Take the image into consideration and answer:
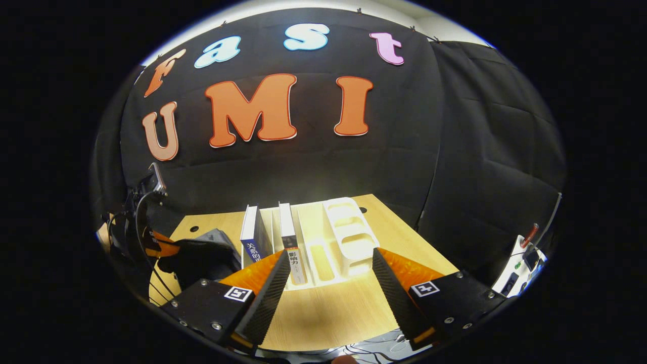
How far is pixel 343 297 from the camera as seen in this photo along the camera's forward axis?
1.187ft

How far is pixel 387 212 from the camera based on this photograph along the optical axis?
766 mm

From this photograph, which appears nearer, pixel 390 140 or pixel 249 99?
pixel 249 99

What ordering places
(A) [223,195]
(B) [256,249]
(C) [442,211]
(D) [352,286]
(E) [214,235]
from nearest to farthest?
(B) [256,249], (D) [352,286], (E) [214,235], (A) [223,195], (C) [442,211]

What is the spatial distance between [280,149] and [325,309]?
0.694 metres

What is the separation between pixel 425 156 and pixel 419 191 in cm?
29.6

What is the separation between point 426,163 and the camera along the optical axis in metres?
0.930

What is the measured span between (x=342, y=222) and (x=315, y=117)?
0.493 meters

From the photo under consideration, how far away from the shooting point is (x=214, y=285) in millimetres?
62

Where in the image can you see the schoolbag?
(217,239)

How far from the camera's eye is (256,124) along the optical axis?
0.581m

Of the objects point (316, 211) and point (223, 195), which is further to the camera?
point (223, 195)

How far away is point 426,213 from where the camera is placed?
105.9 centimetres

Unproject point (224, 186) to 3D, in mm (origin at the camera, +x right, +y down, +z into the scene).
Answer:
(-494, 1, 692)

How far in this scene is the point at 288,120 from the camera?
2.008 feet

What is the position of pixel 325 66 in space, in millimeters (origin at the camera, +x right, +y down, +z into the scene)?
(2, -577, 518)

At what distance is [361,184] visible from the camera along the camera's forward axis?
89.4 centimetres

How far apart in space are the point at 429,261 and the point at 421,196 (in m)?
0.766

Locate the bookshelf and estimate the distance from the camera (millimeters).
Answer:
[343, 237], 421 millimeters
